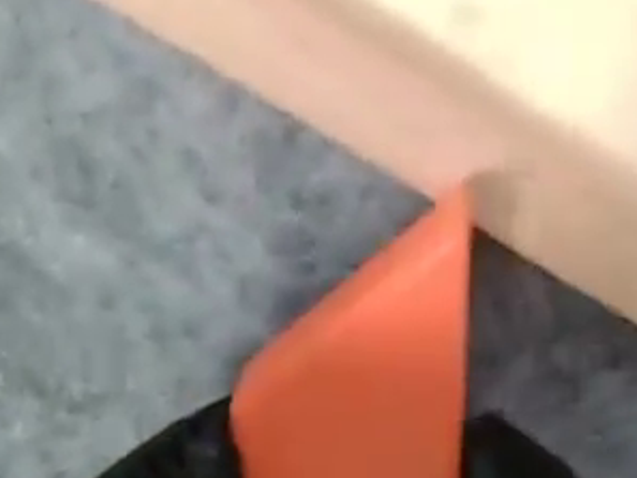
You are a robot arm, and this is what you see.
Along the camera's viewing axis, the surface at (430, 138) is 9.7 cm out.
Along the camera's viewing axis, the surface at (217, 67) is 9.4 cm out.
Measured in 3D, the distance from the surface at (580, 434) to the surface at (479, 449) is 1.5 cm.
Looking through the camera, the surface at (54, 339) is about 11.8 cm away.
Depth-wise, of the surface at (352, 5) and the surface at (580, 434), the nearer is the surface at (352, 5).
